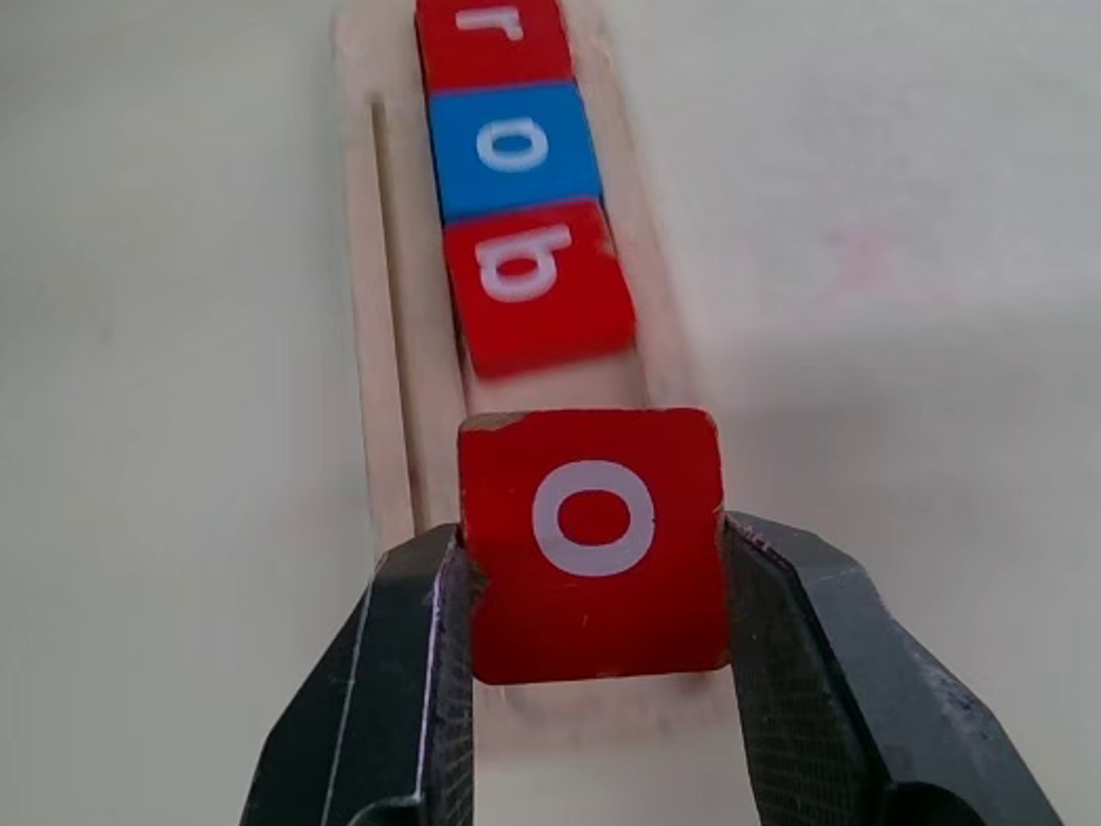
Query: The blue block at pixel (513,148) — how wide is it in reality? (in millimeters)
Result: 32 mm
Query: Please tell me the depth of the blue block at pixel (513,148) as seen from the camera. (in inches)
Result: 6.6 in
